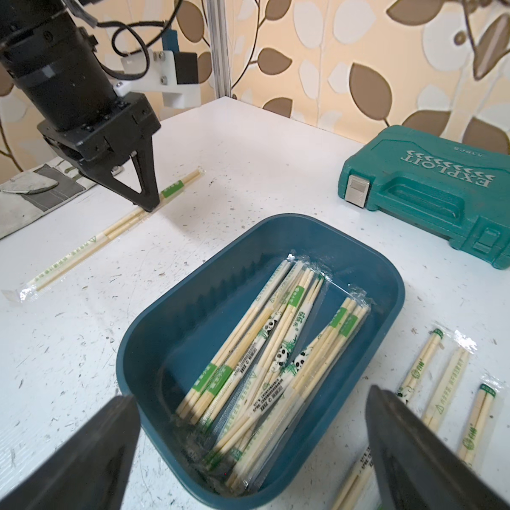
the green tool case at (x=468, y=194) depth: 38 centimeters
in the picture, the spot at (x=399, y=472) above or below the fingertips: Below
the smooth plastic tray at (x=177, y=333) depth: 29 centimeters
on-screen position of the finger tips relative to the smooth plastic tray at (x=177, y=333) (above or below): Below
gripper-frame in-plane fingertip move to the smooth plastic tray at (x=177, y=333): Left by 7 centimeters, then down by 11 centimeters
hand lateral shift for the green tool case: Right by 29 centimeters
